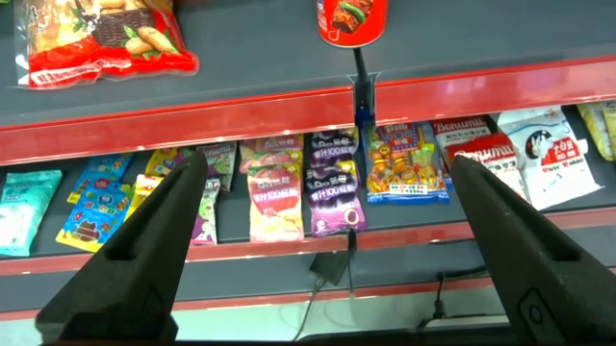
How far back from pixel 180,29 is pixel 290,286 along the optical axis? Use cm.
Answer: 65.0 centimetres
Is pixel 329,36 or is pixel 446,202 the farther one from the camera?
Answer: Pixel 446,202
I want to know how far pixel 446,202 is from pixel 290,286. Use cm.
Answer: 57.0 centimetres
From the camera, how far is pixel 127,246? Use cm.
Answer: 8.3 centimetres
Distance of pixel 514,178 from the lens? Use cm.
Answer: 63.1 centimetres
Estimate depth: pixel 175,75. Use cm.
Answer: 30.4 centimetres
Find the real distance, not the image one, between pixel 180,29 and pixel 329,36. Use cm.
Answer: 17.0 centimetres
